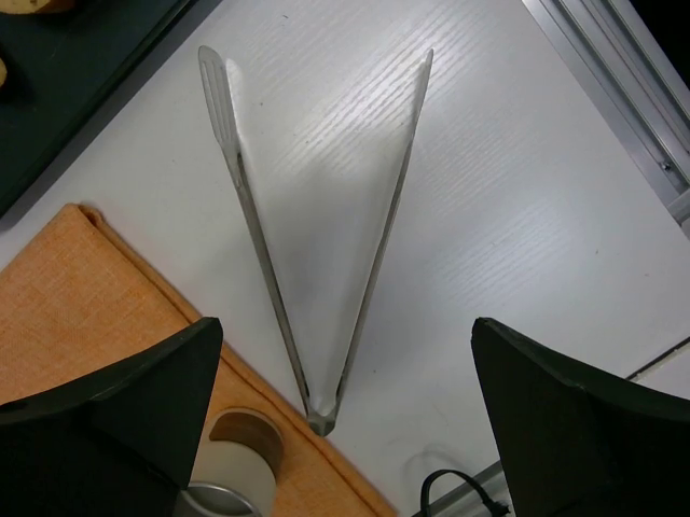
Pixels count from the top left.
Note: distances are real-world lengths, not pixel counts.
> How far off is the spot at pixel (x=615, y=295) from the spot at pixel (x=223, y=156)? A rough figure will do. Spell it out.
Twenty-nine centimetres.
> How far off is the spot at pixel (x=280, y=306) from the spot at pixel (x=471, y=397)? A rough figure will do. Spell it out.
Sixteen centimetres.
> How far off is the spot at pixel (x=590, y=439) from the spot at pixel (x=404, y=418)? A rough figure will do. Spell it out.
Twenty-seven centimetres.
> What's the depth to the spot at pixel (x=590, y=439)? A rough figure will do. Spell it out.
Eight centimetres.
> How far from the camera would you say the spot at pixel (x=223, y=156) is? A rough figure will do. Spell it out.
Twenty-nine centimetres.
> depth from camera for the spot at pixel (x=615, y=295)
A rough figure will do. Spell it out.
Thirty centimetres.
> What distance separates the spot at pixel (x=294, y=402) from the camera? A rough figure will do. Spell it out.
Thirty-three centimetres.
